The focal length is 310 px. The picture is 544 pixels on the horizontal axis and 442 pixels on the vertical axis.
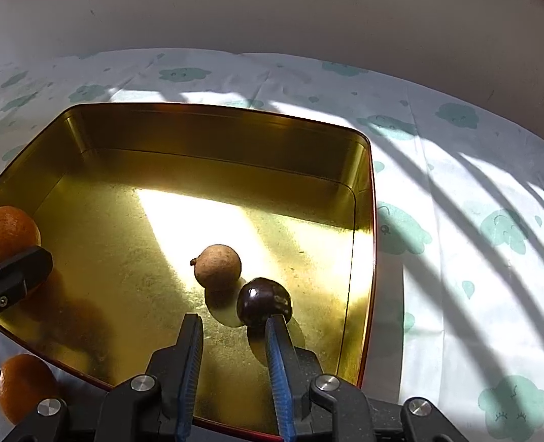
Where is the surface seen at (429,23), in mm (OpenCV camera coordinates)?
(262, -319, 381)

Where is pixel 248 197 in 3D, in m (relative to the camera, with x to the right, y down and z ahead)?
(-0.016, -0.016, 0.214)

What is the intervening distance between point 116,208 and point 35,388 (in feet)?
0.45

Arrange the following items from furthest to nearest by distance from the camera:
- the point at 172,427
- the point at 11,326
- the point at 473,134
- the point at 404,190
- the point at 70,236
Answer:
1. the point at 473,134
2. the point at 404,190
3. the point at 70,236
4. the point at 11,326
5. the point at 172,427

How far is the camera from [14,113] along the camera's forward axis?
1.018 ft

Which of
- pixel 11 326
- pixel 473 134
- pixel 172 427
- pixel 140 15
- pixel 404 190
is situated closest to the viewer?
pixel 172 427

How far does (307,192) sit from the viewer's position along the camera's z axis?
8.64 inches

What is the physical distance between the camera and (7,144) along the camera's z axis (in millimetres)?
260

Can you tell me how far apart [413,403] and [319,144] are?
0.558ft

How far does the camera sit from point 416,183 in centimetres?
23.8

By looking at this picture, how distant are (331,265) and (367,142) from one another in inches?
3.07

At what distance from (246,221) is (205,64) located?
0.27 metres

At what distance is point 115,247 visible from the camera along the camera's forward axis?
0.593ft

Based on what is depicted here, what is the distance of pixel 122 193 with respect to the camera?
0.21 meters

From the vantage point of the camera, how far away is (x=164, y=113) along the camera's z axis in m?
0.21

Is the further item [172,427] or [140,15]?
[140,15]

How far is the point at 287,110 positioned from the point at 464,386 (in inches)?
10.72

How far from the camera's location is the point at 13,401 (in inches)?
3.47

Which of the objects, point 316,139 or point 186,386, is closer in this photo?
point 186,386

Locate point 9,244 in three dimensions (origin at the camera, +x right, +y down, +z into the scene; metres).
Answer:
(-0.123, 0.009, 0.108)

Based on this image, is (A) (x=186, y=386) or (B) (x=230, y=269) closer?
(A) (x=186, y=386)

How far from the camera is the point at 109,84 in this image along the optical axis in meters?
0.34

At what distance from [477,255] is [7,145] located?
47.9 cm
